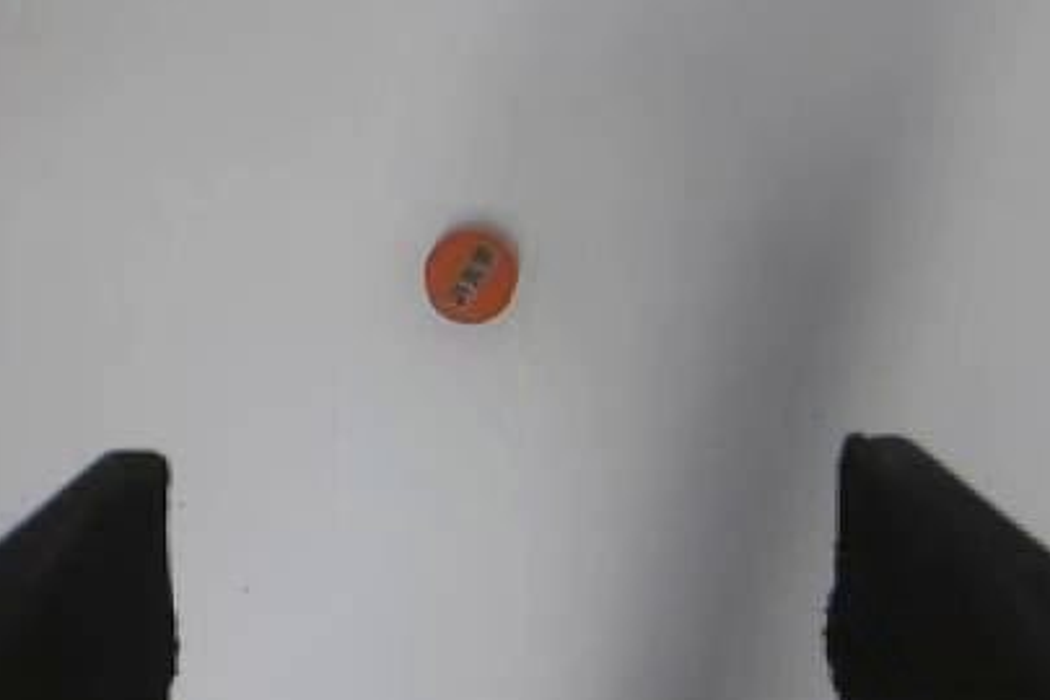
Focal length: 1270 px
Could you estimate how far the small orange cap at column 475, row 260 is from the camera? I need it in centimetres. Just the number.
38.3
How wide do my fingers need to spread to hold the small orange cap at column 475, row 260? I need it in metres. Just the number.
0.028
